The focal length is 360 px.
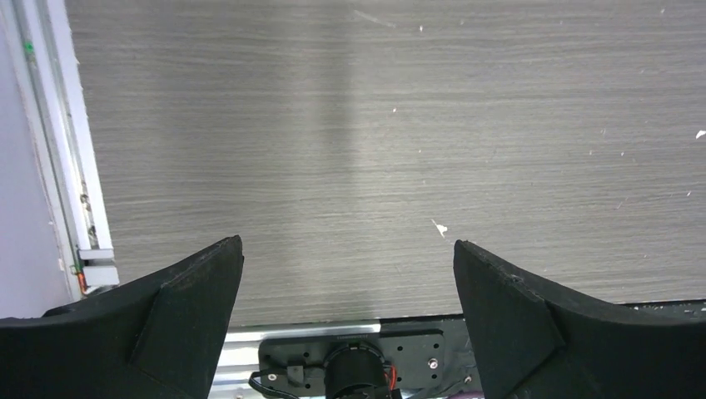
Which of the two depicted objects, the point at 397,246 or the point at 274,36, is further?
the point at 397,246

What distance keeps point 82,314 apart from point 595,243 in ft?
1.46

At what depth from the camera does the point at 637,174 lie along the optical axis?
14.44 inches

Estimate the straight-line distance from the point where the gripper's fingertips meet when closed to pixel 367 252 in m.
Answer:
0.22

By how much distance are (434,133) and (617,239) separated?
0.786 feet

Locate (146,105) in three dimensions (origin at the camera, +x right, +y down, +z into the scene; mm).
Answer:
(-180, -84, 311)

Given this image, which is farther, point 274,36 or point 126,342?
point 274,36

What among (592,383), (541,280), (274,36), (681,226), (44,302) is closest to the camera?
(592,383)

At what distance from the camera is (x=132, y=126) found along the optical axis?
0.31 metres

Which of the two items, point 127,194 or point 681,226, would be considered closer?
point 127,194

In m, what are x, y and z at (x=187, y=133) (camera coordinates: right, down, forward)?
(-0.147, -0.061, 0.320)

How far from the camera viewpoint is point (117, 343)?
0.07 metres

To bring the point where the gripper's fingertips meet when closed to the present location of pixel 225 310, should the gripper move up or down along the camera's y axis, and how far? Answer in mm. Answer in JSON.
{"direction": "down", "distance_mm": 21}

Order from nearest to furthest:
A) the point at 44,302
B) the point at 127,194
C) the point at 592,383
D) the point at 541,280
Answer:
the point at 592,383 → the point at 541,280 → the point at 127,194 → the point at 44,302

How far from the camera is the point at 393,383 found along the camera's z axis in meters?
0.38

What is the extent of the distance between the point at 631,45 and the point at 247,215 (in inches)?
15.53

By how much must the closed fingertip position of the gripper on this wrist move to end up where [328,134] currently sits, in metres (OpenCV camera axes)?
(-0.020, -0.080, 0.181)

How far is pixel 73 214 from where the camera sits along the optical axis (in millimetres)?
348

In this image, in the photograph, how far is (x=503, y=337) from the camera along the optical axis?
10.1 centimetres

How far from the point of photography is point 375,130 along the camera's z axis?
333mm

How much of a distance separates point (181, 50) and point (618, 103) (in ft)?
1.33

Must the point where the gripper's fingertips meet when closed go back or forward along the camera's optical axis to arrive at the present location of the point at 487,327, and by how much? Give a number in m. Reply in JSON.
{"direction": "back", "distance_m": 0.037}

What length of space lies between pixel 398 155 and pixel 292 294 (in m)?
0.18

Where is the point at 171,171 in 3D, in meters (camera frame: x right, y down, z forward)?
(-0.166, -0.028, 0.328)

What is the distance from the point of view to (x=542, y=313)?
80 mm

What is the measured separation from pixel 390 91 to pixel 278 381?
32.4 centimetres

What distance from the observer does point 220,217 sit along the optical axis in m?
0.34
